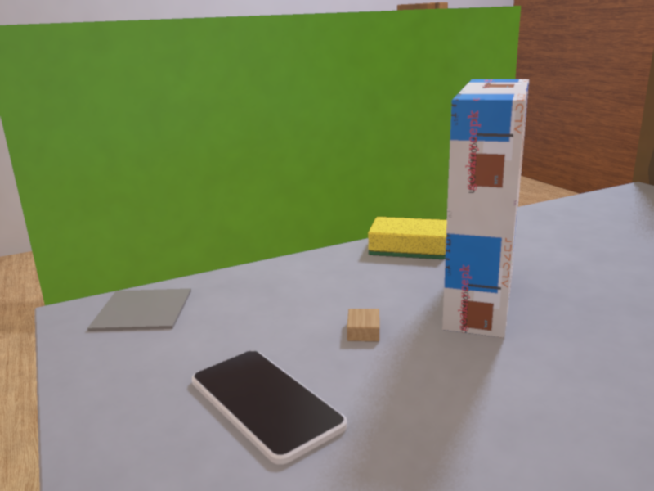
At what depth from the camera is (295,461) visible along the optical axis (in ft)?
1.384

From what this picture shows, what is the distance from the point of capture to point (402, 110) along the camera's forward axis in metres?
1.201

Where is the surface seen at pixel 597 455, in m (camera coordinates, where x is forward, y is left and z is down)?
(0.417, -0.191, 0.149)

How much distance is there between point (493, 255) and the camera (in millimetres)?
543

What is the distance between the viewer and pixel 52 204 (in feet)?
3.180

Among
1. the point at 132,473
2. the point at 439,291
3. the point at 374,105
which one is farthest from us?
the point at 374,105

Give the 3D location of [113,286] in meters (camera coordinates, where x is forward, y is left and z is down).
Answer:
(1.056, 0.383, 0.073)

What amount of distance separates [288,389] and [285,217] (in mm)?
697

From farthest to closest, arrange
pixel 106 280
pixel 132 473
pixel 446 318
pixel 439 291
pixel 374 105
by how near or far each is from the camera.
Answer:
pixel 374 105 > pixel 106 280 > pixel 439 291 > pixel 446 318 > pixel 132 473

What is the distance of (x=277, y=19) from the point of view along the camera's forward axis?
103.2 cm

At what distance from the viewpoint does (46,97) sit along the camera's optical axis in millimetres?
916

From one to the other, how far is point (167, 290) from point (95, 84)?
0.438 meters

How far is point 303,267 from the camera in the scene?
74.7cm

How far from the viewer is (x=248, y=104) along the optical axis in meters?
1.058

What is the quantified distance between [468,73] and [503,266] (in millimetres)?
806

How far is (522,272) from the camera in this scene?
708 millimetres

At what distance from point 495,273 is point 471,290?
0.029 m

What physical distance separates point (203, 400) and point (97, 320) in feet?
0.650

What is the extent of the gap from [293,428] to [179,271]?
71.0 centimetres

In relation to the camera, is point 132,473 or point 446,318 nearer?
point 132,473

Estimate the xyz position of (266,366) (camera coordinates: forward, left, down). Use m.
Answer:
(0.524, 0.053, 0.107)

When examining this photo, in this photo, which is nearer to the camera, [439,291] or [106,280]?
[439,291]
